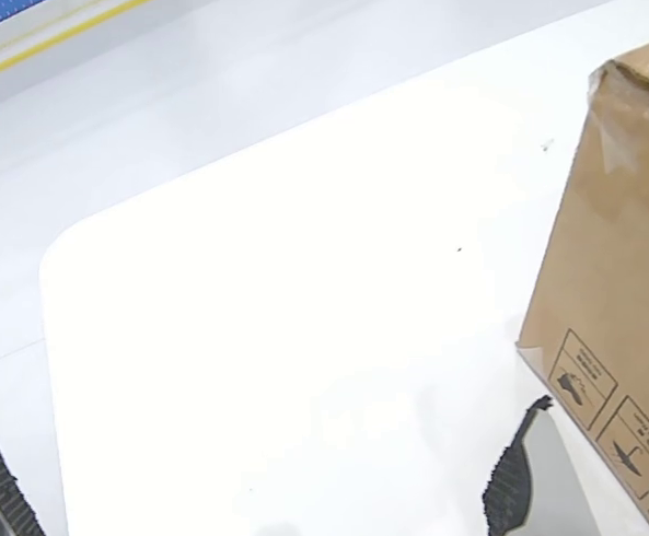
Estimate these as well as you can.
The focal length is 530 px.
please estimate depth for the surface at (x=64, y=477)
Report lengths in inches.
About 11 in.
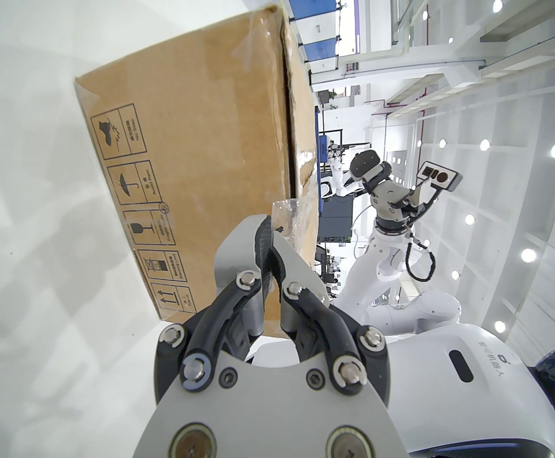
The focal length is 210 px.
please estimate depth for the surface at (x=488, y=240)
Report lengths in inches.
About 153 in.
